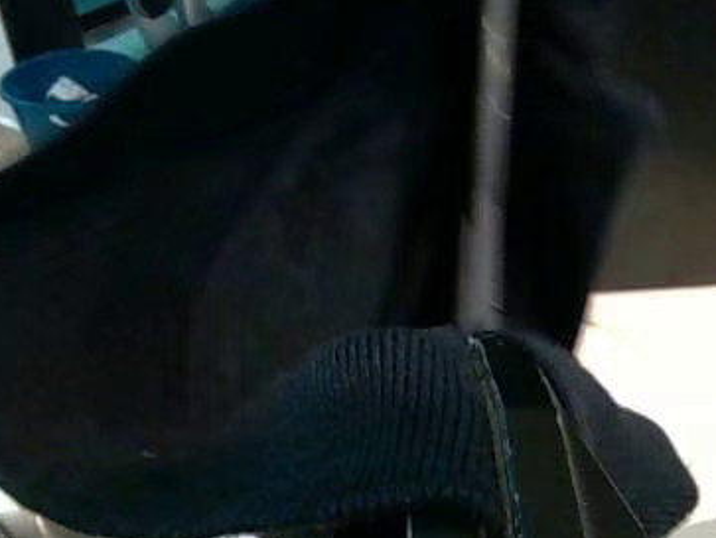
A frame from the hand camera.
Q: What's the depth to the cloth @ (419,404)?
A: The cloth @ (419,404) sits about 76 millimeters away.
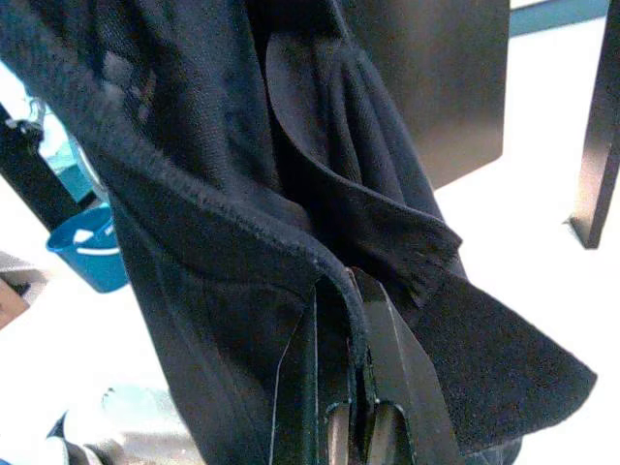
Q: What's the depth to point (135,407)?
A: Point (135,407) sits about 320 millimeters away.
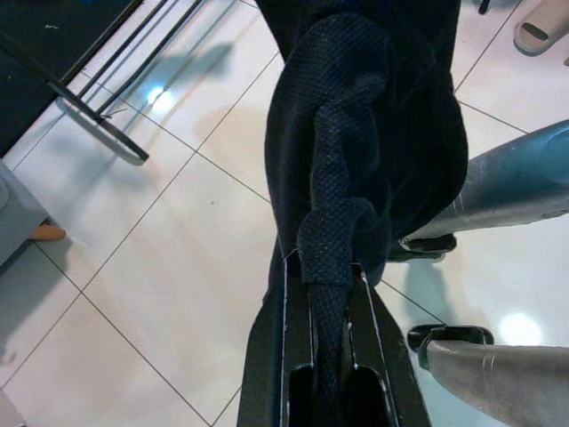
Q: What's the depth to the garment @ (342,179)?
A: The garment @ (342,179) sits about 88 millimeters away.
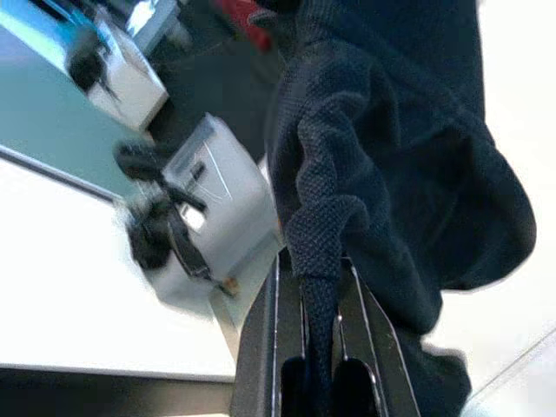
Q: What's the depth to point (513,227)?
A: Point (513,227) sits about 157 millimeters away.
